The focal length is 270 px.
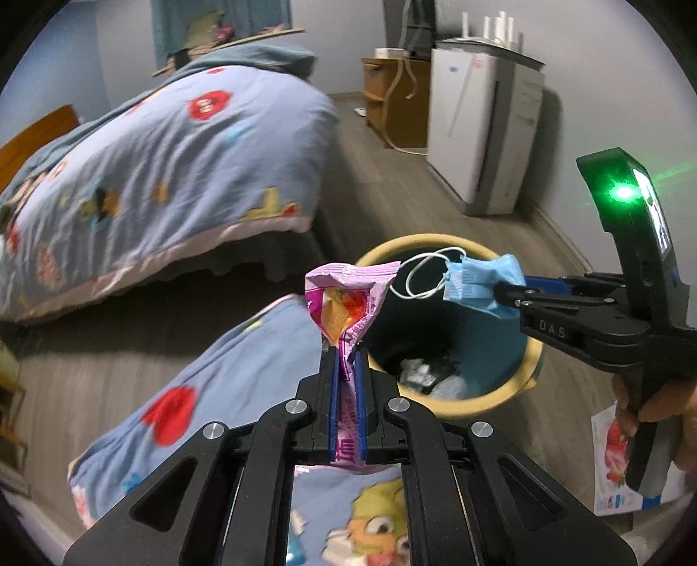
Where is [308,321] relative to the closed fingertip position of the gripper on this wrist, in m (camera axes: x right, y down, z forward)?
(-0.049, 0.007, 0.201)

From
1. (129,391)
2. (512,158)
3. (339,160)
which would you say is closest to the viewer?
(129,391)

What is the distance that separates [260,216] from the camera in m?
0.315

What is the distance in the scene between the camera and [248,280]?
698 millimetres

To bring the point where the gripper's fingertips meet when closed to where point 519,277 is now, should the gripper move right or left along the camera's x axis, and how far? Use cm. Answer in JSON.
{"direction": "right", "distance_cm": 14.1}

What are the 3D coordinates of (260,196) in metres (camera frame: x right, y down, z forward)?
(-0.109, -0.114, 0.308)

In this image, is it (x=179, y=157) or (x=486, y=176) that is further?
(x=486, y=176)

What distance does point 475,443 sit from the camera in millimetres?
56

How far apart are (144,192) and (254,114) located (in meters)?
0.252

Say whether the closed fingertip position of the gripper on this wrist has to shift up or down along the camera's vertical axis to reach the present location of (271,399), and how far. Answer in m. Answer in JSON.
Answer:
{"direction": "down", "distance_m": 0.088}

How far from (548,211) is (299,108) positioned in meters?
0.869

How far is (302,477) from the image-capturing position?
0.215 metres

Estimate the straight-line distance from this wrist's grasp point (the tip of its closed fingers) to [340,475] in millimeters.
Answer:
171

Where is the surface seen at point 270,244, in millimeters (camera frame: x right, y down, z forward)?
(-144, -81, 480)

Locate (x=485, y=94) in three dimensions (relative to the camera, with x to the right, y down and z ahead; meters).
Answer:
(0.380, -0.537, 0.524)

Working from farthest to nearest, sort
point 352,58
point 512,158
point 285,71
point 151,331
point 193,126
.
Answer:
point 352,58 > point 512,158 > point 151,331 > point 285,71 > point 193,126

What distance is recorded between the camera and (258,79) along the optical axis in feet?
1.171

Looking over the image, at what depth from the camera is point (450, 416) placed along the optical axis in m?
0.221

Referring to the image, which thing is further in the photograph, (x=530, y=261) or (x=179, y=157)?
(x=530, y=261)

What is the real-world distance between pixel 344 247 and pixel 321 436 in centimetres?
72.0

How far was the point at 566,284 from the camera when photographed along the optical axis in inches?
6.31

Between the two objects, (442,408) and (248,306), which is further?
(248,306)

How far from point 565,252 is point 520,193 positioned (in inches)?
11.69

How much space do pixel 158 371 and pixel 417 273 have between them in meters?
0.643

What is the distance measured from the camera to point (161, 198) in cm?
36.2

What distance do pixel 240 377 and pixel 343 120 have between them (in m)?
1.921

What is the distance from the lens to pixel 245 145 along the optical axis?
0.977ft
